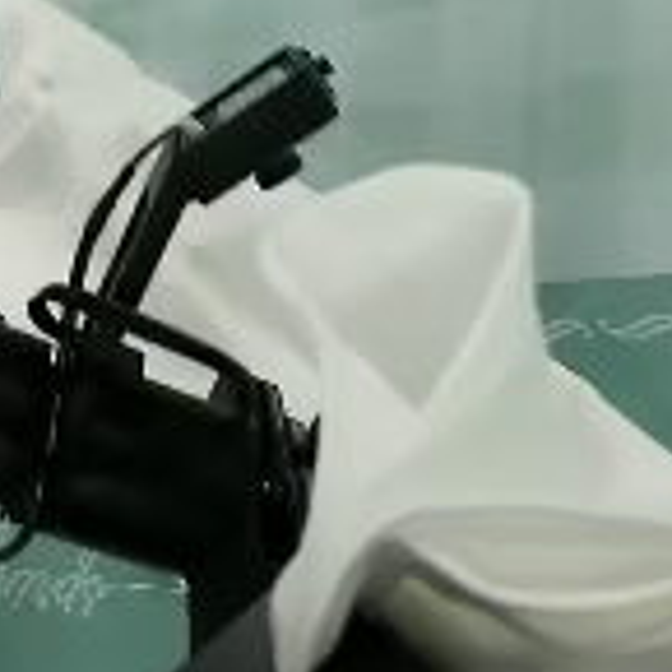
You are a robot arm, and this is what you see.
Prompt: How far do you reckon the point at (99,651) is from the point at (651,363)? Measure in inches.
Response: 11.4 inches

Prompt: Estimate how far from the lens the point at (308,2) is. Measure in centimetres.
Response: 48.5 centimetres

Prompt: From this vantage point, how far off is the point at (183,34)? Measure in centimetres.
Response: 51.9 centimetres

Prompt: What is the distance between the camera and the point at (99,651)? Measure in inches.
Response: 19.7 inches

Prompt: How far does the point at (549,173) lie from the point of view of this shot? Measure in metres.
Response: 0.418 metres

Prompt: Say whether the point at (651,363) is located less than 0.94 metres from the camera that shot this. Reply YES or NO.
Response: YES

